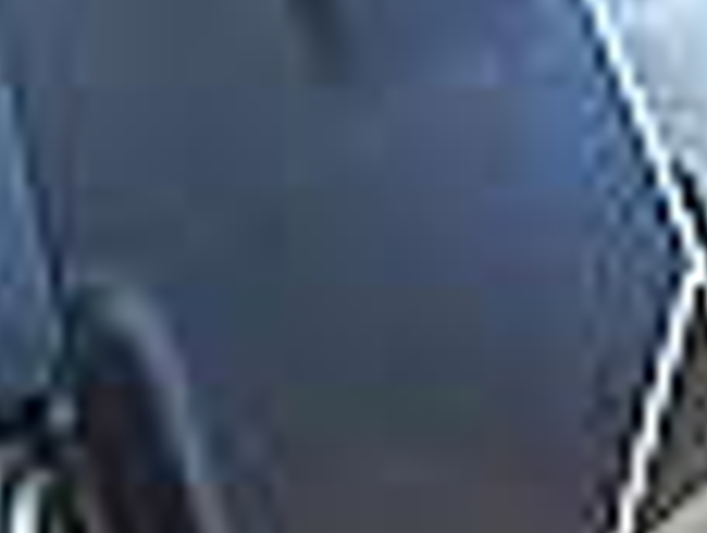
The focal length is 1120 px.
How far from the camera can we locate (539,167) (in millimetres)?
409

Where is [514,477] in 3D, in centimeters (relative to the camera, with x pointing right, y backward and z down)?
(5.3, -39.9, 7.2)

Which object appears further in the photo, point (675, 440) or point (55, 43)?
point (55, 43)

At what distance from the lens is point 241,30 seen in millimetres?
443

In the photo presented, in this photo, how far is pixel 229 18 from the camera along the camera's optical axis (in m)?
0.45

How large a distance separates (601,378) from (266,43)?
0.574ft

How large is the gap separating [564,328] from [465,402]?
0.04 meters

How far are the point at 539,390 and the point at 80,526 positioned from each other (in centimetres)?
16.7

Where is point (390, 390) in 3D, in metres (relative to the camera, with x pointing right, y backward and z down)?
(0.012, -0.411, 0.044)

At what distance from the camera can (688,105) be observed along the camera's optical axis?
71.0 cm

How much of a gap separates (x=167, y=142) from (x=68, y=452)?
13.0 centimetres

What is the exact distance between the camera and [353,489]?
409mm

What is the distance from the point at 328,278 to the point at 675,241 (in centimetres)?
11.7

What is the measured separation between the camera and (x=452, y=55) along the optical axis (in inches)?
16.62

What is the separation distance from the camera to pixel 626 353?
15.56 inches

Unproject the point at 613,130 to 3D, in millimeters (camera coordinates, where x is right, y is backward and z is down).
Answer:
(85, -405, -46)

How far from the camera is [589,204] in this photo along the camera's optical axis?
0.40 meters

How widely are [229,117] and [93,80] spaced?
6.6cm

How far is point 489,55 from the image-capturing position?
419 millimetres
